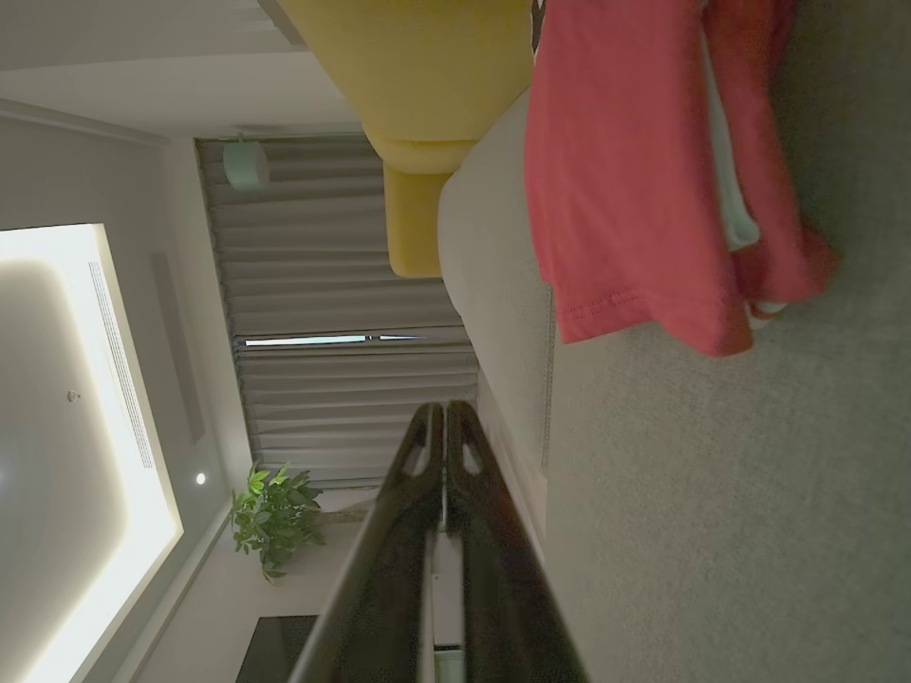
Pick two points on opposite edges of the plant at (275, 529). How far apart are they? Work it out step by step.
Real span ≈ 75.8 cm
Edge pixels: (270, 473), (280, 575)
Apparent span = √((280 - 270)² + (575 - 473)²) = 102 px
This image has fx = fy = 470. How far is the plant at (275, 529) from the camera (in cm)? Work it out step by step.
Distance = focal length · real span / apparent span = 470 · 75.8 / 102 = 349.3 cm
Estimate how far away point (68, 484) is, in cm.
261.0
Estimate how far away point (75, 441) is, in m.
2.675
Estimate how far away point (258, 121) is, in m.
2.785
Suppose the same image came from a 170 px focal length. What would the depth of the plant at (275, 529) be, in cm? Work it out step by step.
Distance = focal length · real span / apparent span = 170 · 75.8 / 102 = 126.3 cm
